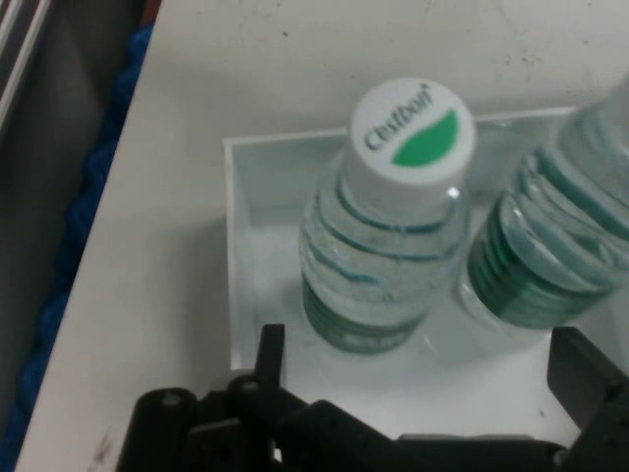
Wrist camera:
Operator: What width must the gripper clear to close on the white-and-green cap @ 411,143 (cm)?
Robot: 3.9 centimeters
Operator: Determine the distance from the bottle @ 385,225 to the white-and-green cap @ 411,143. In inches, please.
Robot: 1.2 inches
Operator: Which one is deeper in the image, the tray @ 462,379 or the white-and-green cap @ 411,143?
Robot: The tray
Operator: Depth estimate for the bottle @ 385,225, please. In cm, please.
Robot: 20.5 centimeters
